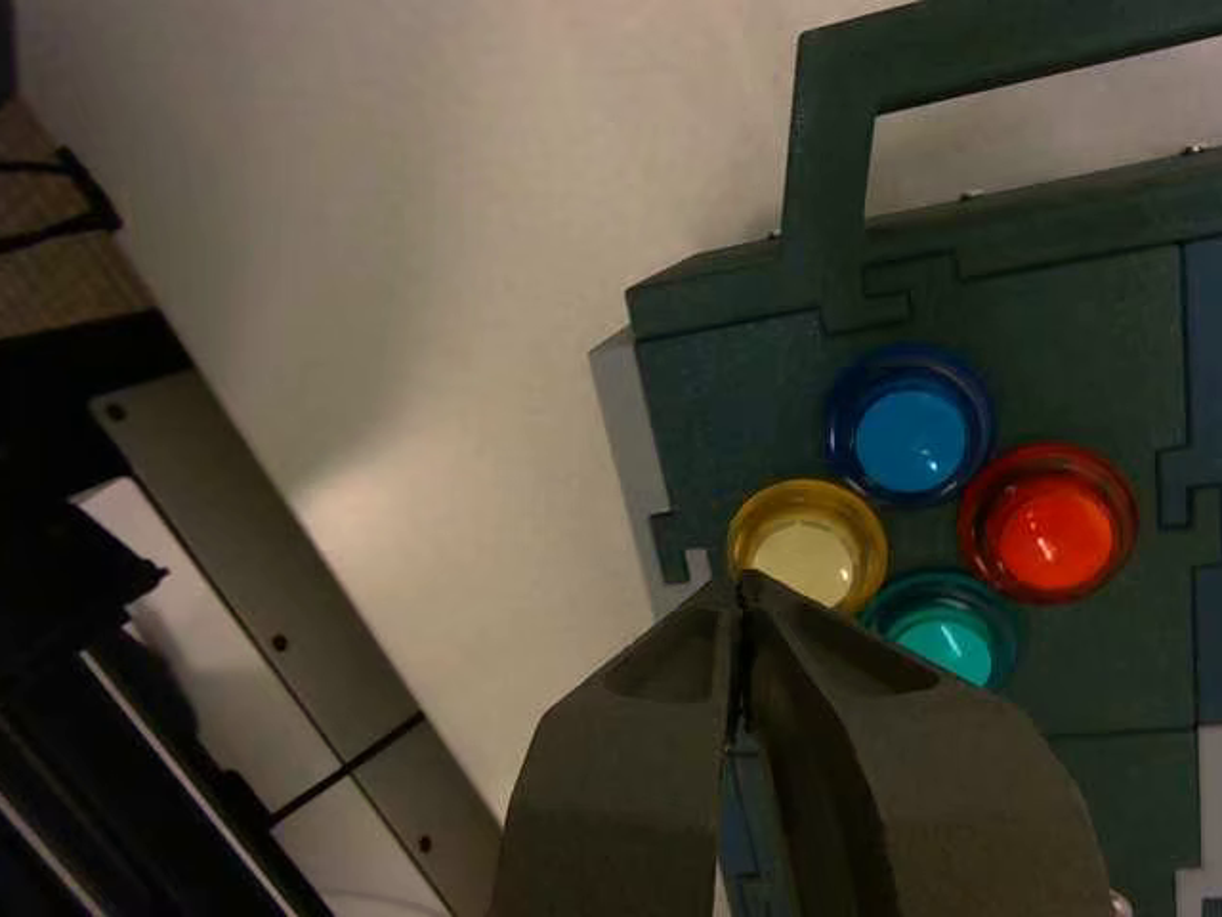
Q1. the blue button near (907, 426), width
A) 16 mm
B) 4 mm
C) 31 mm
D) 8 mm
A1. C

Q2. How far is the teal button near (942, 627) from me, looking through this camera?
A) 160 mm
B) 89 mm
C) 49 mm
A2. A

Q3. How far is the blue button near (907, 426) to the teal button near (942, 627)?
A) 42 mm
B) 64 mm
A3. A

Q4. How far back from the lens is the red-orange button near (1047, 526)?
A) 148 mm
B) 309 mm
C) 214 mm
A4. A

